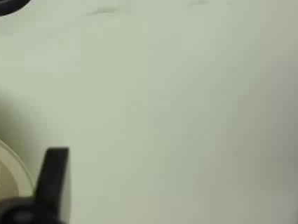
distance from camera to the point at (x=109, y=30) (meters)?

0.383

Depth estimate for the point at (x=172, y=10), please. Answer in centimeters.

37.9

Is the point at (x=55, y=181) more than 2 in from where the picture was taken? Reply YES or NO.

YES.

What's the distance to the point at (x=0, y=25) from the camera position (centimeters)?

37.2

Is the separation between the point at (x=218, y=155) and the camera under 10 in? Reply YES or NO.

NO.

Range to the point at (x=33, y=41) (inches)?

15.0

